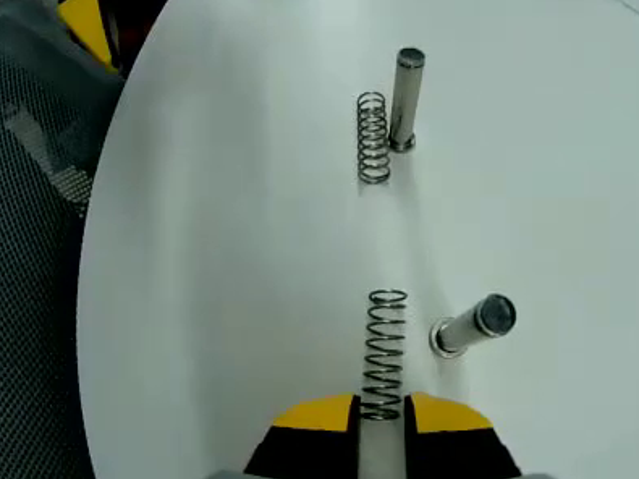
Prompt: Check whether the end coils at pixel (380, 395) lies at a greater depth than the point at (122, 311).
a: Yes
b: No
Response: b: No

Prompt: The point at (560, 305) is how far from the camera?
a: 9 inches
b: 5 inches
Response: b: 5 inches

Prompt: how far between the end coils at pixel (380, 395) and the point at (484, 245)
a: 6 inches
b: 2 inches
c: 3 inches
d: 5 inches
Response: c: 3 inches

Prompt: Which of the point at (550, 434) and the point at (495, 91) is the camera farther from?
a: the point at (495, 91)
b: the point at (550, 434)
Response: a: the point at (495, 91)

